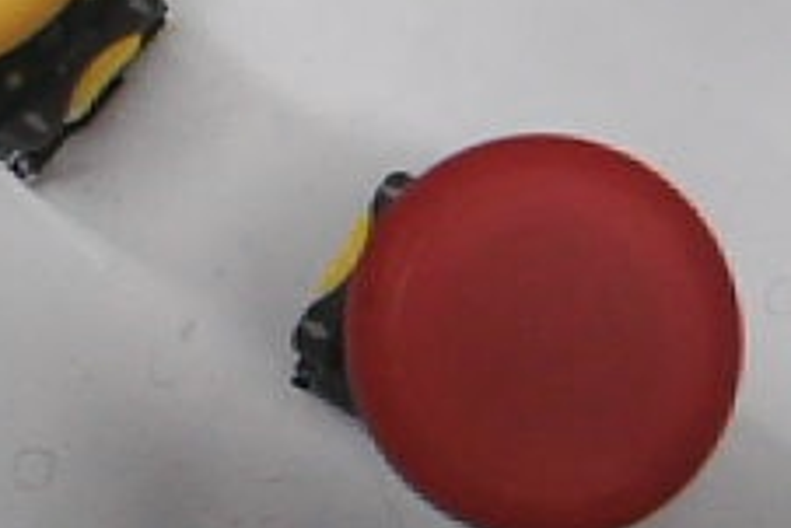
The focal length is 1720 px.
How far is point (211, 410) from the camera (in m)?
0.232
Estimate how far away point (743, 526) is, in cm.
23.7
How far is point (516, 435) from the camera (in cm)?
16.2
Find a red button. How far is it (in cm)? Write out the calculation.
Position in the image: (544, 319)
Edges: (348, 339), (740, 339)
Span in pixels = 740 - 348 = 392 px
True span ≈ 3.8 cm
Distance = focal length × true span / span in pixels = 1720 × 3.8 / 392 = 16.7 cm
